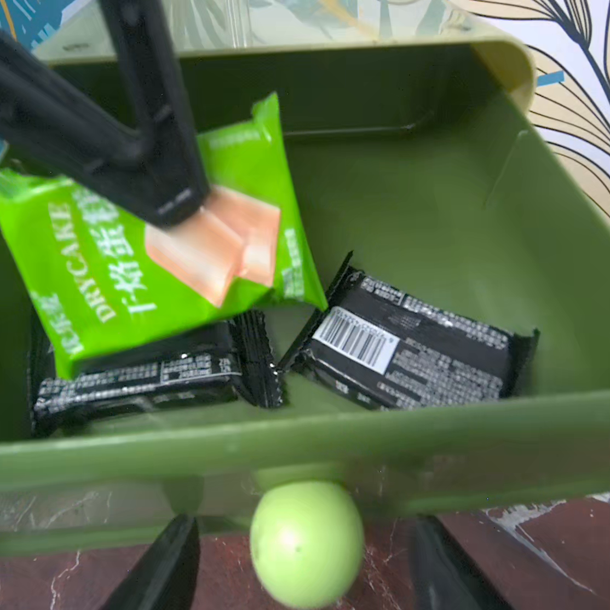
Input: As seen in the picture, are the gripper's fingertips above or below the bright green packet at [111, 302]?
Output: below
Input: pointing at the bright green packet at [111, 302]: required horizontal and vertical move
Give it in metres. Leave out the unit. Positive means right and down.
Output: (-0.049, -0.051)
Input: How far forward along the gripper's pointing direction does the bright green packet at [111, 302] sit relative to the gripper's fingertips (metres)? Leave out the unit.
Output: 0.023
